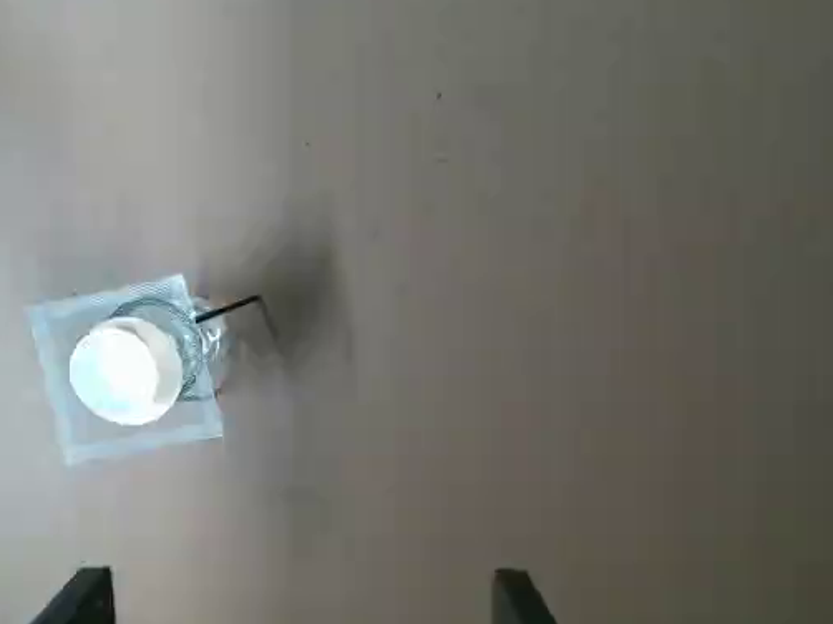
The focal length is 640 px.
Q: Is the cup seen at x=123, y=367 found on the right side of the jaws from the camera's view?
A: no
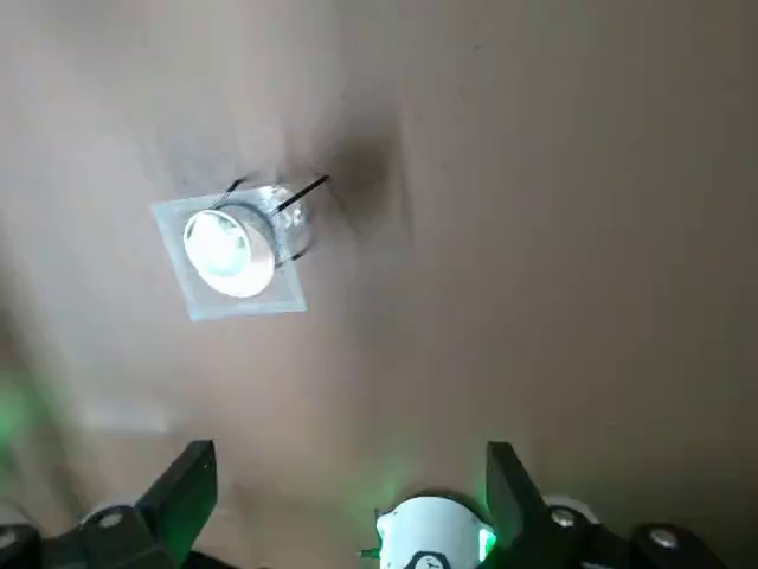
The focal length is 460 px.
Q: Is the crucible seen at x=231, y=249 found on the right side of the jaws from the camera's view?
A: no
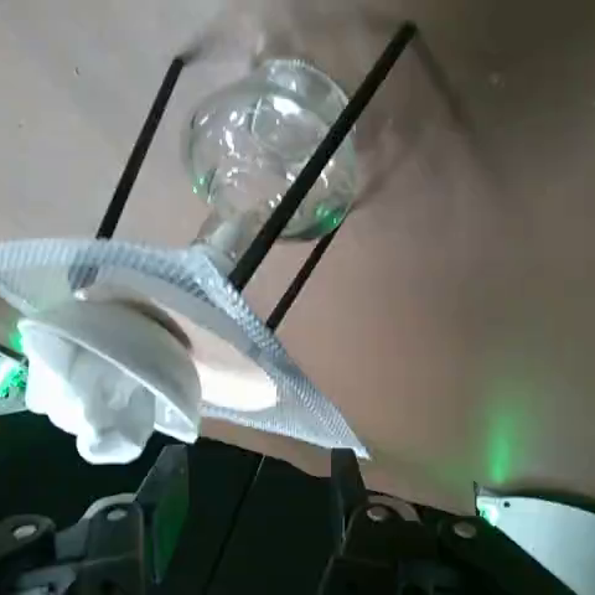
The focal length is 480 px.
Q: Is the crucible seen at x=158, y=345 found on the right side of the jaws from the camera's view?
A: no
